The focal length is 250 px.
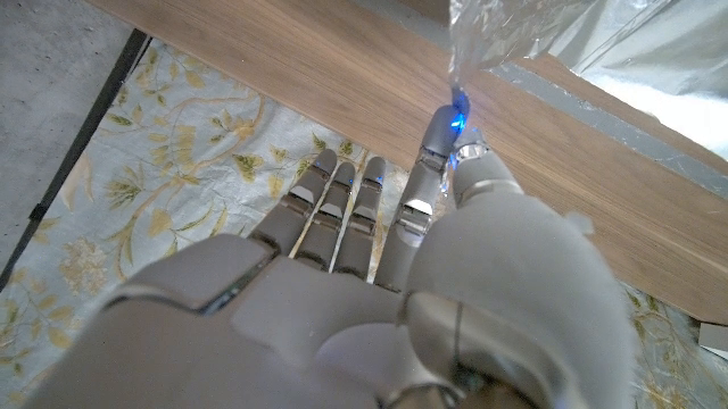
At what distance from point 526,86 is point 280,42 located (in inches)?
11.04

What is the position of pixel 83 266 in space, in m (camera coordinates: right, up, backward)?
(-0.451, -0.078, -0.400)

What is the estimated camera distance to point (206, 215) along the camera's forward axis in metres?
0.424

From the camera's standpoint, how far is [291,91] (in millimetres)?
404

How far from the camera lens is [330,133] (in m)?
0.468

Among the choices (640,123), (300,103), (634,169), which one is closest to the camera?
(640,123)

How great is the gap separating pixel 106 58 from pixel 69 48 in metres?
0.048

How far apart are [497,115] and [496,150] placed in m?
0.059

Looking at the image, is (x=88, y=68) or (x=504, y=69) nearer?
(x=504, y=69)

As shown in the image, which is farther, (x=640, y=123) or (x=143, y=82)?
(x=143, y=82)

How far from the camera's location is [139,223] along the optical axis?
16.34 inches

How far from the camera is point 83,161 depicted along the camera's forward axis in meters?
0.419

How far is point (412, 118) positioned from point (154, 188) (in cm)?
43.5

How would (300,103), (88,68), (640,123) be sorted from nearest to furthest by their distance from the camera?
(640,123), (300,103), (88,68)

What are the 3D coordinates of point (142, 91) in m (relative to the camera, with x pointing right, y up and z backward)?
(-0.399, 0.199, -0.445)

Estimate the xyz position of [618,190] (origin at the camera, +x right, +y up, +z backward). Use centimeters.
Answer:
(28.8, 2.5, -29.2)

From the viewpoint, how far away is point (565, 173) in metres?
0.302

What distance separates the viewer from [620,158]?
0.251m

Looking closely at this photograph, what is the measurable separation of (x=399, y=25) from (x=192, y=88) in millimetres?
416

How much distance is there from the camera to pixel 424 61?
0.248m

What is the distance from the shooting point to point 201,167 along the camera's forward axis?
435mm

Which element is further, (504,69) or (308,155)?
(308,155)

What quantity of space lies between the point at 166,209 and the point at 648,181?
64.7 cm
